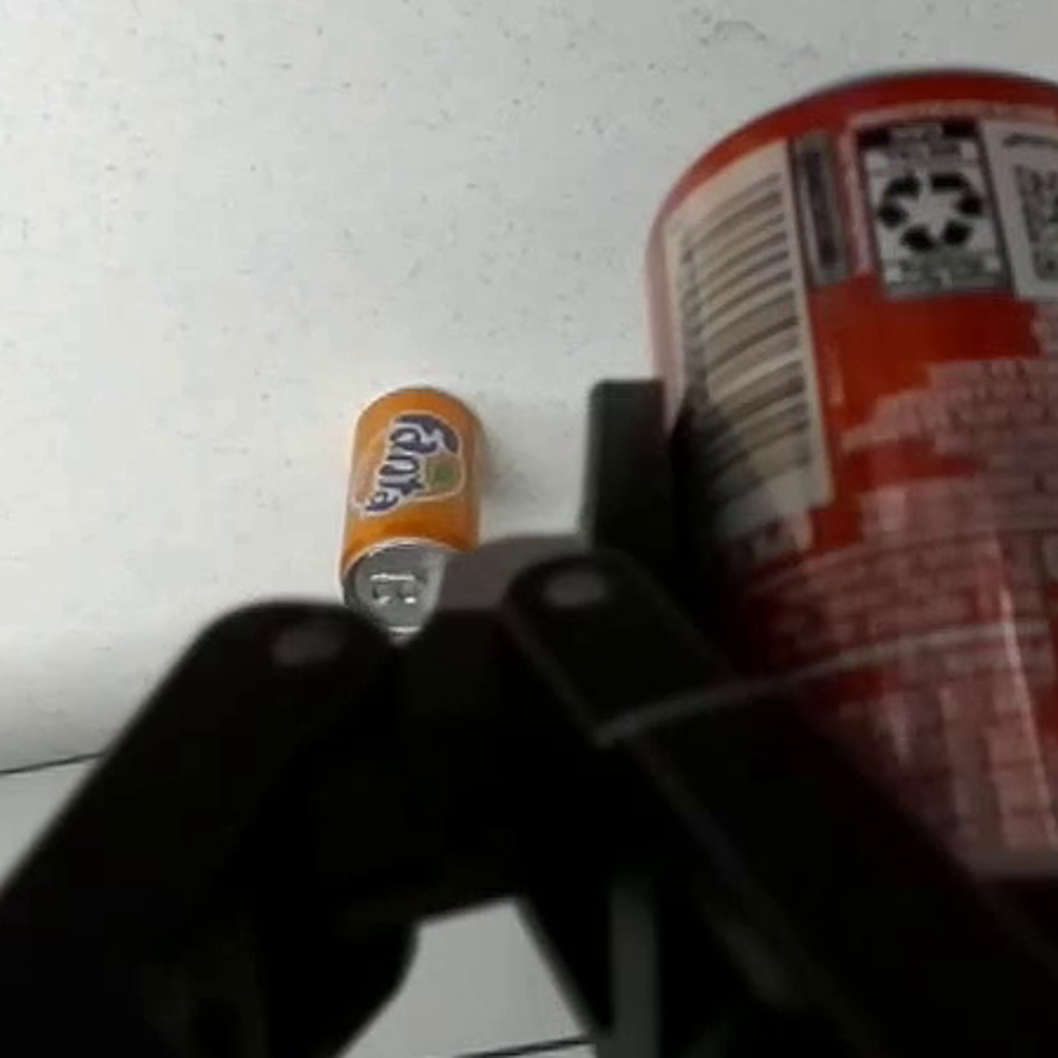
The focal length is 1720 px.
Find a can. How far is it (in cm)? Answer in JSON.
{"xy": [408, 507], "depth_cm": 69.6}
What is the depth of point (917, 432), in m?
0.14
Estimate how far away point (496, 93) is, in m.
0.69
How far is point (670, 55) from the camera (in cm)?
68.5
